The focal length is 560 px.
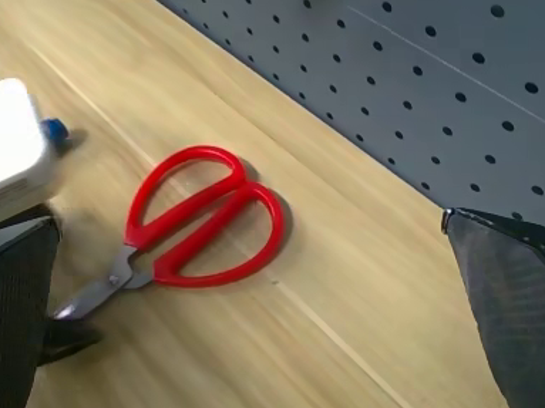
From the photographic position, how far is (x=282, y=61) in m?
0.35

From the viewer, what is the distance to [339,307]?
0.29 metres

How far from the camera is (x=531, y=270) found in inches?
3.31

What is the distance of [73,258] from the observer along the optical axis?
1.016 feet

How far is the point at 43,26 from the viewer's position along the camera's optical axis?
0.42 meters

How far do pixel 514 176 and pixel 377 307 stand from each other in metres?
0.09

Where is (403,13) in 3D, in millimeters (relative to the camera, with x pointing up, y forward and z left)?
(85, 255, -58)

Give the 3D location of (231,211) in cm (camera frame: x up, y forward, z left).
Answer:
(-0.4, 31.8, 2.4)

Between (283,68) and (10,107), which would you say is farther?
(283,68)

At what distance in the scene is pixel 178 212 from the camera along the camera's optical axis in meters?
0.32

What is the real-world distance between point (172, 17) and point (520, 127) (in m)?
0.27

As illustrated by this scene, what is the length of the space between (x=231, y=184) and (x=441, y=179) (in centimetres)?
11.4

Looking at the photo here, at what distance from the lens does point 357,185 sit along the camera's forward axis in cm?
33.5

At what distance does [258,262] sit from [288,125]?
100 mm

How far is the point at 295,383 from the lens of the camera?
0.28m

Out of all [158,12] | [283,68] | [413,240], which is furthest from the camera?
[158,12]

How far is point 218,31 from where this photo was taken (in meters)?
0.39

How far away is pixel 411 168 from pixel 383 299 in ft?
0.25

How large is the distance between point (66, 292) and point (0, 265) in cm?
23.5

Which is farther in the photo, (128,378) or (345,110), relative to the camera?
(345,110)

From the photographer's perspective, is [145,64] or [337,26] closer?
[337,26]

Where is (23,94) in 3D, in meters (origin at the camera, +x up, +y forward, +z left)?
(0.041, 0.200, 0.093)

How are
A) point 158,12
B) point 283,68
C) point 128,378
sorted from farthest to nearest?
point 158,12, point 283,68, point 128,378
